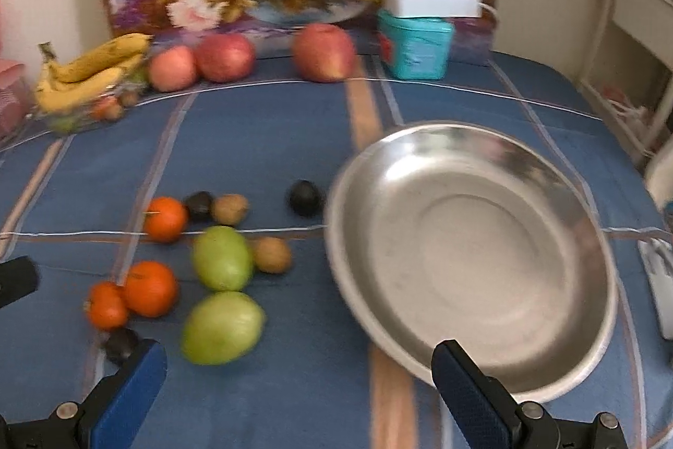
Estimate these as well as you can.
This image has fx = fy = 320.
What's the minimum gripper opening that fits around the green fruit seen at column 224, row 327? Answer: About 4.7 centimeters, judging by the image.
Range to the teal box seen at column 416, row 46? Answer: Approximately 30.5 centimeters.
